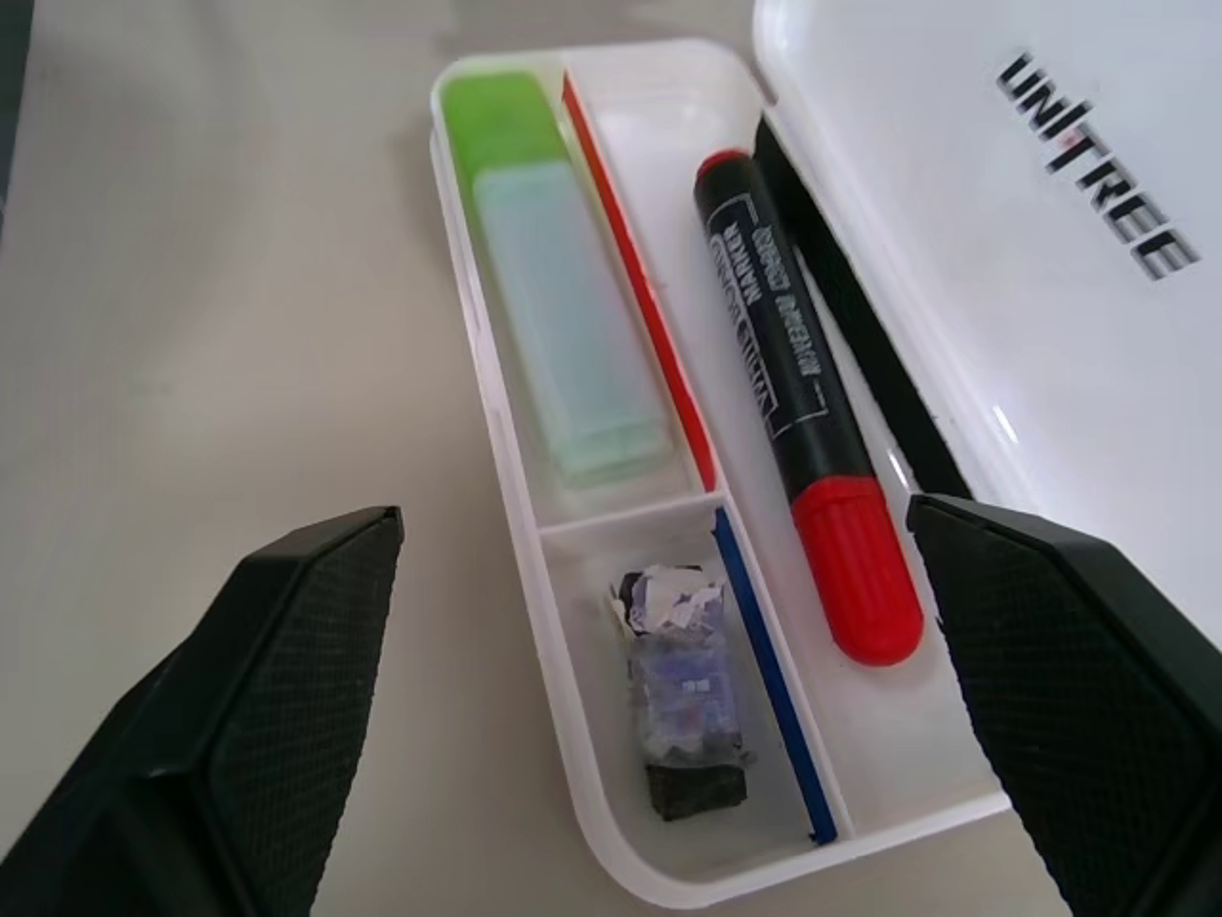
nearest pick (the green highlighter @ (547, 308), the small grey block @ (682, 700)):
The small grey block
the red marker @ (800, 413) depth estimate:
14.7 centimeters
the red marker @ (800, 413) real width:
1.7 centimeters
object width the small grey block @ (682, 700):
1.6 centimeters
